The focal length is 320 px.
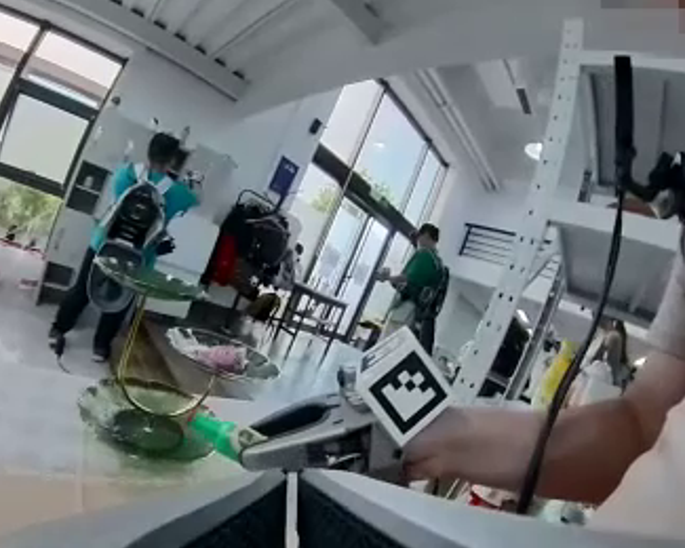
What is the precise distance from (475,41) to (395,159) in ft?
13.52

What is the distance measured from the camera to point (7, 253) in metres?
1.89

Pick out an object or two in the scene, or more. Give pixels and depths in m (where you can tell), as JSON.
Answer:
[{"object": "bottle", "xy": [211, 441]}, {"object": "stand", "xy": [148, 416], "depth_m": 0.454}]

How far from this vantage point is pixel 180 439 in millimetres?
444

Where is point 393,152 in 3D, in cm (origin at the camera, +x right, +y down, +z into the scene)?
(89.5, -211.2, 550.0)

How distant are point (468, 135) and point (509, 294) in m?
6.08

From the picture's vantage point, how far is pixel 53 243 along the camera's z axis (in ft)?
6.86

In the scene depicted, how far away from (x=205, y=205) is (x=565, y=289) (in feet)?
9.83

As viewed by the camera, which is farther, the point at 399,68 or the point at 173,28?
the point at 173,28

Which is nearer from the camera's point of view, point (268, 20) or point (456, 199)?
point (268, 20)

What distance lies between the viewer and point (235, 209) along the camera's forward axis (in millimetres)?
3359

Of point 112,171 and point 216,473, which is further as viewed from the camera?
point 112,171

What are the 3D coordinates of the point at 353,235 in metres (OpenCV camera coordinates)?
(0.176, -0.645, 5.284)

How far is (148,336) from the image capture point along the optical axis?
2.38 metres

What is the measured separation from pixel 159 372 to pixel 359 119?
4.47 m

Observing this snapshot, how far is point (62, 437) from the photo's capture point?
321mm

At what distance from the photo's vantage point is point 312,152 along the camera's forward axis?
4.13 metres

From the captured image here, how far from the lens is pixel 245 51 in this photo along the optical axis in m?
2.73
